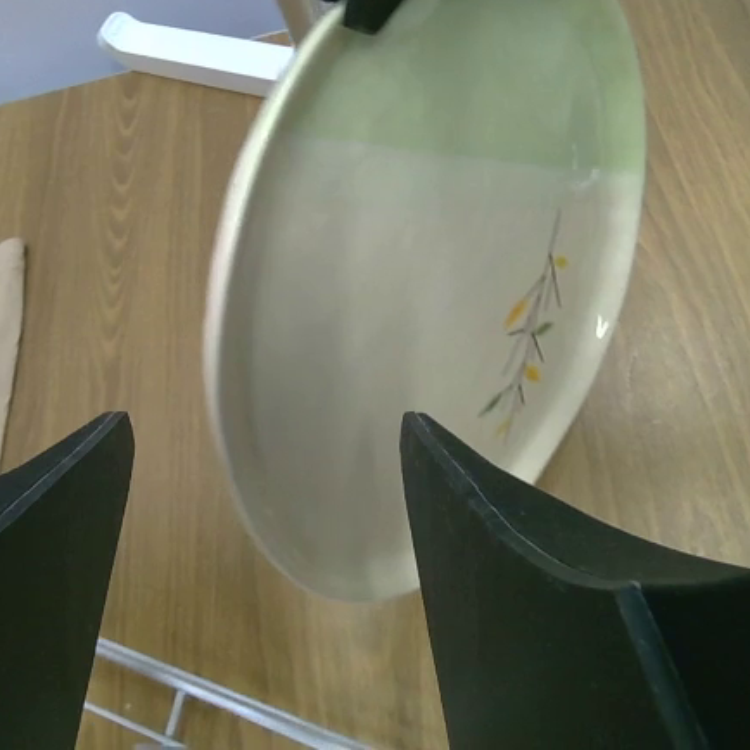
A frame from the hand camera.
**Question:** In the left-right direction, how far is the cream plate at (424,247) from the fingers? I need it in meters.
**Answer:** 0.044 right

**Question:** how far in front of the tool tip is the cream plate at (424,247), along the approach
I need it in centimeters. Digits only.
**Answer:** 6.4

